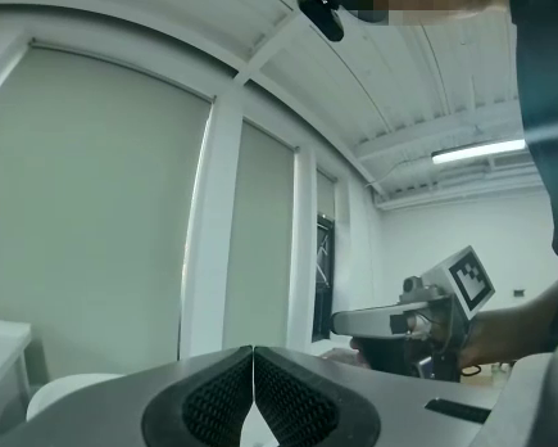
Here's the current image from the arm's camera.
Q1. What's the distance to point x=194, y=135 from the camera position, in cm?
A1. 134.7 cm

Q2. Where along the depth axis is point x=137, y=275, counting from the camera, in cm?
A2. 93.9 cm

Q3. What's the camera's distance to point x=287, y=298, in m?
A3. 1.817 m

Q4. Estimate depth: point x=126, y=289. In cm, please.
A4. 87.2 cm

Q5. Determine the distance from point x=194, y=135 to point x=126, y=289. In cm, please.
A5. 117.9 cm

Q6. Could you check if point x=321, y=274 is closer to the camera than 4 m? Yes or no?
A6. yes

